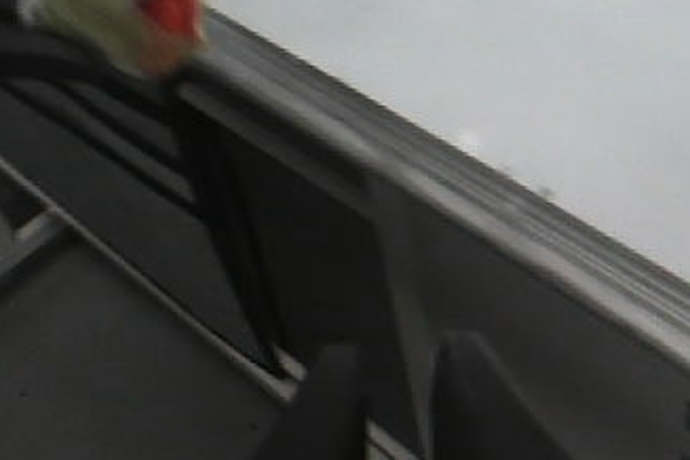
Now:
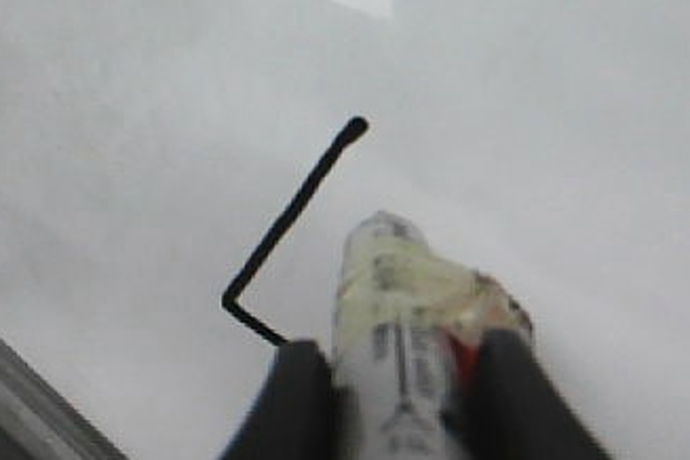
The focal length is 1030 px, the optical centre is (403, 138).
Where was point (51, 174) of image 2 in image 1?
out of view
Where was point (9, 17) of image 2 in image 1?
out of view
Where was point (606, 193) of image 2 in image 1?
out of view
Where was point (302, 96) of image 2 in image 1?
out of view
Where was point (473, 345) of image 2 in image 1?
on the gripper
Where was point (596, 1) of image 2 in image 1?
out of view
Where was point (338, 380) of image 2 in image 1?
on the gripper
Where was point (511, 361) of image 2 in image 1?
on the gripper
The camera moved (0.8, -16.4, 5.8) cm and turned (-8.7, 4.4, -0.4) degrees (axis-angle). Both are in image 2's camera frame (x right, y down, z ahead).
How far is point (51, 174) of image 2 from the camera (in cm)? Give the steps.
Same point in image 1: out of view, so can't triangulate
Depth ≈ 27.3 cm
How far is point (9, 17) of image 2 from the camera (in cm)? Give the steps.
Same point in image 1: out of view, so can't triangulate
Depth ≈ 27.7 cm
